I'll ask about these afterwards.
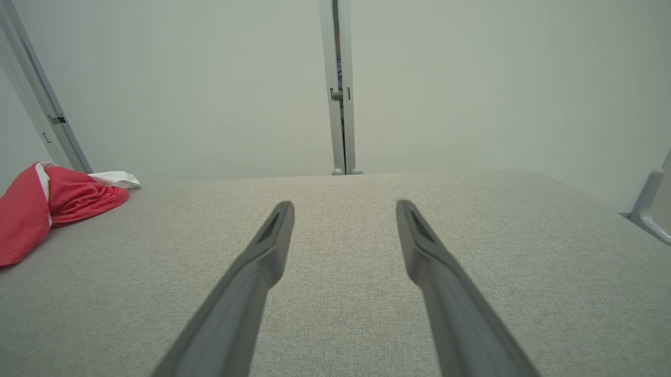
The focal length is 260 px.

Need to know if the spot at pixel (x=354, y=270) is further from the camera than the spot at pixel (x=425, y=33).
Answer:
No.
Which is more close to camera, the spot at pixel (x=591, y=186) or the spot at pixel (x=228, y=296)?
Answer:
The spot at pixel (x=228, y=296), by the look of it.
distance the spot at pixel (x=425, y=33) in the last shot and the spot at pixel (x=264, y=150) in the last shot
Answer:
approx 23.8 in
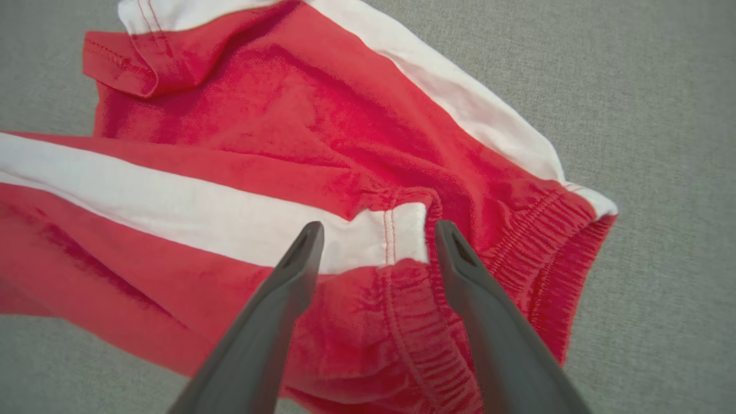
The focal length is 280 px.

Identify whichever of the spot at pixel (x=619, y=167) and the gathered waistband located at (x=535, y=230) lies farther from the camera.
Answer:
My answer is the spot at pixel (x=619, y=167).
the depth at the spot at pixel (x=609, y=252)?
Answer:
The spot at pixel (x=609, y=252) sits about 5.6 in away.
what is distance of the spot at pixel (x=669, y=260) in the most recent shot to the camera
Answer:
The spot at pixel (x=669, y=260) in the most recent shot sits about 5.5 in away.
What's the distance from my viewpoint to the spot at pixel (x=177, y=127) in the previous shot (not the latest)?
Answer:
About 34.9 in.
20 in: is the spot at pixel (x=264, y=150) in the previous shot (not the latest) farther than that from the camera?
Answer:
Yes.
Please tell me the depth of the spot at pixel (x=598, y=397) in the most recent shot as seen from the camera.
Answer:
Roughly 5.1 in from the viewpoint.
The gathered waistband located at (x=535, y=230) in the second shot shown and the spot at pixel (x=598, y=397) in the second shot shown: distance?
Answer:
roughly 3.6 in
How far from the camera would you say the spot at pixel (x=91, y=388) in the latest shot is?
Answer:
Close to 6.0 in.
